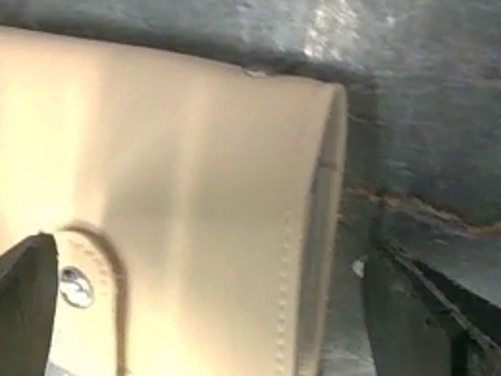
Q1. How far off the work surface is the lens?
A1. It's 0.137m up.

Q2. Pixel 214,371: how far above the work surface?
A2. It's 0.020m up.

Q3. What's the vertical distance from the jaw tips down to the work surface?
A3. I'd estimate 0.020m.

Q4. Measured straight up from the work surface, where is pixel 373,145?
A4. Its height is 0.000m.

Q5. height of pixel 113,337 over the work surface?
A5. Its height is 0.021m.

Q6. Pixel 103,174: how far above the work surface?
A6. It's 0.018m up.

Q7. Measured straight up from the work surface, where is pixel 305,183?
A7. It's 0.019m up.

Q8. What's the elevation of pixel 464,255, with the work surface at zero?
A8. It's 0.000m up.

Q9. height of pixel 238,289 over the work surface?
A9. Its height is 0.020m.

